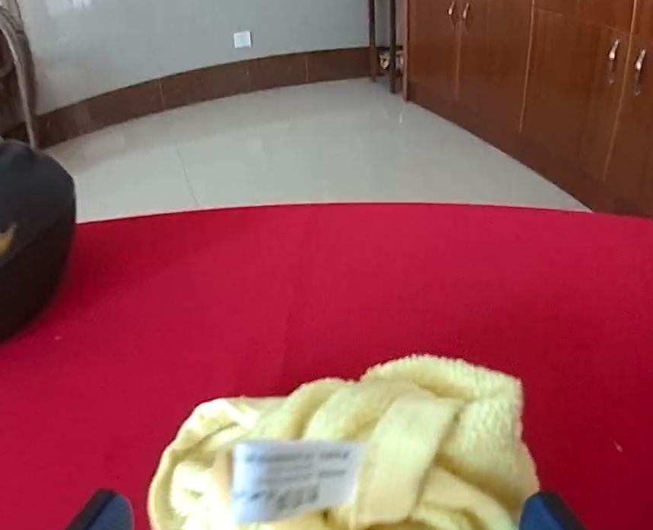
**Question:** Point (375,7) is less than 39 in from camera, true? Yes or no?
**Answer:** No

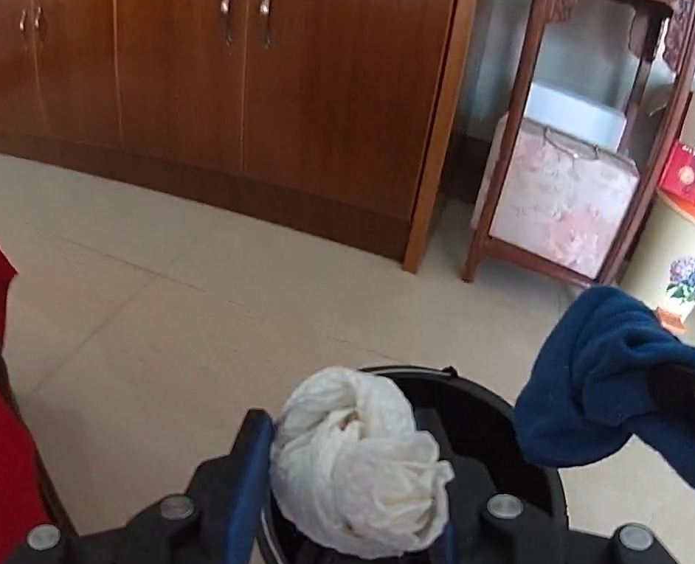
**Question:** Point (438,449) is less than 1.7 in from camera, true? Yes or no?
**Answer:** No

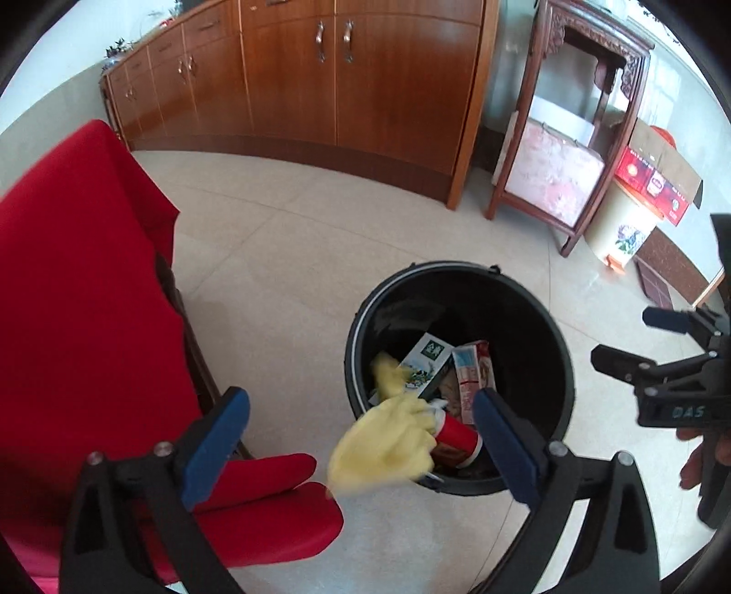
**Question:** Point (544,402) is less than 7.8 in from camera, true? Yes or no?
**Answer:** No

